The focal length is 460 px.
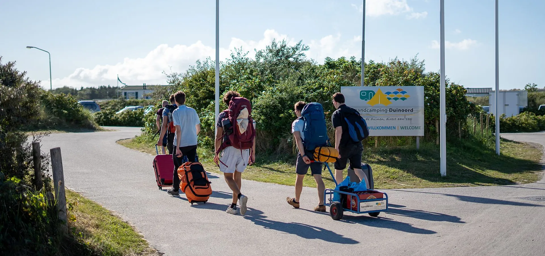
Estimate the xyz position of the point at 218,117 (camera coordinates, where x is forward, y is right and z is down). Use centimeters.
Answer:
(682, -79, -16)

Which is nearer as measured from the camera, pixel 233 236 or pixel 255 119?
pixel 233 236

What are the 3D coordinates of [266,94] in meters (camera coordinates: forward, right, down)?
(14.12, -0.18, -1.03)

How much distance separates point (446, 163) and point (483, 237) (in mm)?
6475

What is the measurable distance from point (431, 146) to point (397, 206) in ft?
19.7

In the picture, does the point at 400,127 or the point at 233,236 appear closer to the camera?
the point at 233,236

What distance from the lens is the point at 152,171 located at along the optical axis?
37.6ft

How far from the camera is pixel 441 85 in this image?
10.4 metres

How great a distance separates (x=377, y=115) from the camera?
12.5m

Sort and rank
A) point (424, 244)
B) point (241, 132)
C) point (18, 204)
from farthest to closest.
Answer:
point (241, 132) → point (424, 244) → point (18, 204)

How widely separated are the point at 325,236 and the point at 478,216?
254cm

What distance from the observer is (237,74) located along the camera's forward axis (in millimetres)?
18547

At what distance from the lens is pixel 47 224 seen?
4406 mm

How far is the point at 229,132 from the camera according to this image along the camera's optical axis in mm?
6633

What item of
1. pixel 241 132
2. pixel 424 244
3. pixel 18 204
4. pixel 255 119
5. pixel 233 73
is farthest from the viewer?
pixel 233 73

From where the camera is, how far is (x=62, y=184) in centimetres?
476

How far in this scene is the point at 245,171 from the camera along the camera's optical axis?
11.7 meters

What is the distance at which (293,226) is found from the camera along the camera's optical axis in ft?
20.2

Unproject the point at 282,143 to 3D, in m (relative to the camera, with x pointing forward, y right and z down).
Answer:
(13.28, 0.28, 0.43)

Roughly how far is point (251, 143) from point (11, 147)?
3.08 meters

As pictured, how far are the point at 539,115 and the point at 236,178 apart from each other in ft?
119

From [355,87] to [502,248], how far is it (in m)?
7.80
